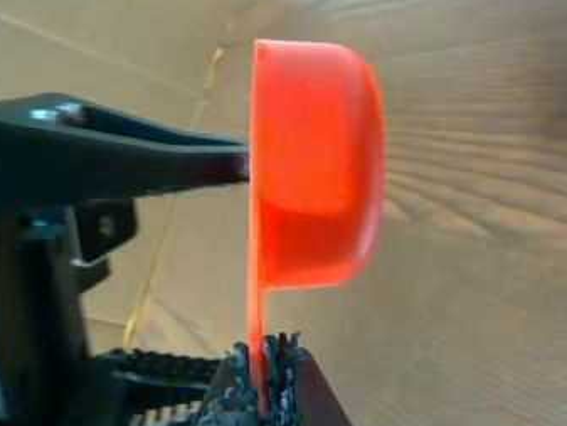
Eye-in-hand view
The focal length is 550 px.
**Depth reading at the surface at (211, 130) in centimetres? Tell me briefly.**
Roughly 80.9 centimeters from the viewpoint.

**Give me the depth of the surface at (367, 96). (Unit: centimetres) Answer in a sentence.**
It's about 11.1 centimeters away.

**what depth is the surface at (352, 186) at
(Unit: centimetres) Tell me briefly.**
About 10.7 centimeters from the camera.

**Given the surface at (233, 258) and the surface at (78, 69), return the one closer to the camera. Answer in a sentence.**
That would be the surface at (233, 258).

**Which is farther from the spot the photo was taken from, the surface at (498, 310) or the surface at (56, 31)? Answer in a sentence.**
My answer is the surface at (56, 31).

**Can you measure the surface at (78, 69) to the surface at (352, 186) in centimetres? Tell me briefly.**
Best guess: 76.2 centimeters.

